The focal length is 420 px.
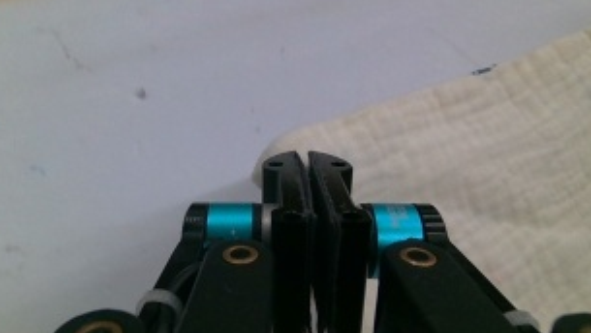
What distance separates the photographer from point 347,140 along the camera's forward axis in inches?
7.25

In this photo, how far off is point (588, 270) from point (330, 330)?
162 mm

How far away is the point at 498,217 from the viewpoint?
0.200 meters

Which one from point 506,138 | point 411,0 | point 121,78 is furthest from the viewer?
point 411,0

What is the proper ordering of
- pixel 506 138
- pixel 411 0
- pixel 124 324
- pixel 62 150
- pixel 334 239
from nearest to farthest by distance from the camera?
pixel 124 324 < pixel 334 239 < pixel 62 150 < pixel 506 138 < pixel 411 0

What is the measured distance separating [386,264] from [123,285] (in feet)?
0.357

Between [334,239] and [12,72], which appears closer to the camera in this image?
[334,239]

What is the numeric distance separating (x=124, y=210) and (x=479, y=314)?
0.139 meters

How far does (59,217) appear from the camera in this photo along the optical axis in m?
0.155

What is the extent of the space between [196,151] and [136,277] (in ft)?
0.206

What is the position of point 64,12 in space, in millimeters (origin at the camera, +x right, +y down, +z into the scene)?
(-129, -86, 224)

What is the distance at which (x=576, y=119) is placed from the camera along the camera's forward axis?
24.8 centimetres

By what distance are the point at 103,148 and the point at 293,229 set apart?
5.07 inches

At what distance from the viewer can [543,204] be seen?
0.688 feet

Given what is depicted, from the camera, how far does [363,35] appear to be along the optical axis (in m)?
0.273

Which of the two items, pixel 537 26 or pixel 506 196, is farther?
pixel 537 26

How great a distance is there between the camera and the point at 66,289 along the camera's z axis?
0.460ft

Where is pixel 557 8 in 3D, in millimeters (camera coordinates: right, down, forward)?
(210, -128, 357)

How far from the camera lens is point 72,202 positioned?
160 millimetres

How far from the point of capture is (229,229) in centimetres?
8.5

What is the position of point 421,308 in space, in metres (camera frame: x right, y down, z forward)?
(0.018, 0.020, 0.062)

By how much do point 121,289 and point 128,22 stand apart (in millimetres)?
155

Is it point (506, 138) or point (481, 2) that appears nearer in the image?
point (506, 138)
